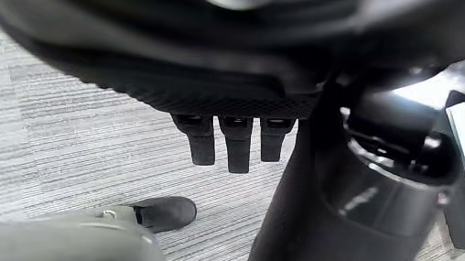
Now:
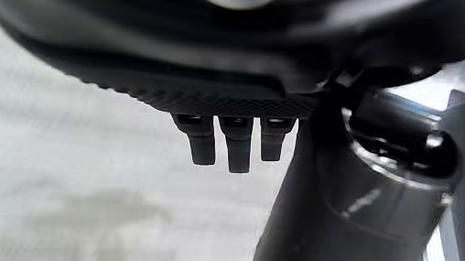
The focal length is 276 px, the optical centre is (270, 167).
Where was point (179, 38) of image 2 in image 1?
on the gripper
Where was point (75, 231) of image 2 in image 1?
hidden
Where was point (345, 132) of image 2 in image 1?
on the gripper
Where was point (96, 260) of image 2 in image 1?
hidden
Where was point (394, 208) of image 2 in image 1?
on the gripper
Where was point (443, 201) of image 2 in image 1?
on the gripper
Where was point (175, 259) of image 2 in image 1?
hidden
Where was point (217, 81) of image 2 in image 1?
on the gripper
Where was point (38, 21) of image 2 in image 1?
on the gripper
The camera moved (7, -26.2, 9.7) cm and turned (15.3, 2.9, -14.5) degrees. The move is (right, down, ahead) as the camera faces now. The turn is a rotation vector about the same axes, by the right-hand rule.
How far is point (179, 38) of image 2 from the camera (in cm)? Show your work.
Match in image 1: it moves with the camera, so can't triangulate
Depth by eye ≈ 5.5 cm
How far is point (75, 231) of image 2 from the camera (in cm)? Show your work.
Match in image 1: hidden, so can't triangulate
Depth by eye ≈ 52.1 cm
